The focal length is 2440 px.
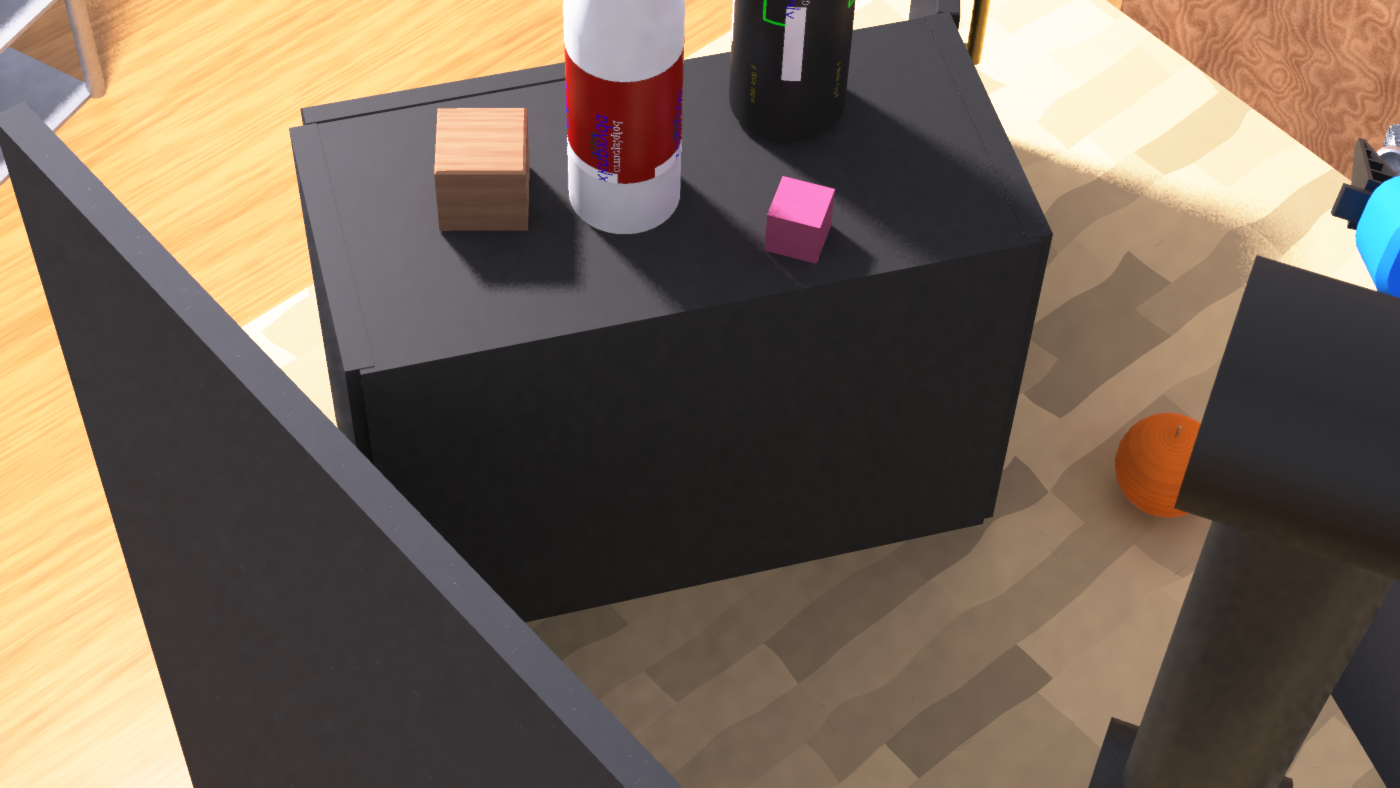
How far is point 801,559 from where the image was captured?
4.890 feet

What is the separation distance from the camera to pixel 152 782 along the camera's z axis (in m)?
2.109

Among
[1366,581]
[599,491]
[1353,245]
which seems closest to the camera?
[1366,581]

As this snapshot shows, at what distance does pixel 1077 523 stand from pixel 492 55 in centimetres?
129.9

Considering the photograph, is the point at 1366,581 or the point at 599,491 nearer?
the point at 1366,581

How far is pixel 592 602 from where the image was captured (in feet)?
4.809

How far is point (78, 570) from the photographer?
2.237 m

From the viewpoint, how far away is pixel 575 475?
1356 mm

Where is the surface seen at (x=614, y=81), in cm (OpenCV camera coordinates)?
(-4.2, -15.4, 120.4)

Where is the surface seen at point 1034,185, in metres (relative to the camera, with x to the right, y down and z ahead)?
(0.231, -0.144, 1.685)

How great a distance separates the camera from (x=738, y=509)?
142.8 cm

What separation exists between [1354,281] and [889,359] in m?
0.448

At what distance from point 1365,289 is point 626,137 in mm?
540

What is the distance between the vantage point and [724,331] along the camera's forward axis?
4.225 ft

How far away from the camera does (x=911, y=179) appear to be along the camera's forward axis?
1324 millimetres

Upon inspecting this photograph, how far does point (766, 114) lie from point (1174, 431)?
1.149 feet

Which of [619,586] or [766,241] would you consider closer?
[766,241]
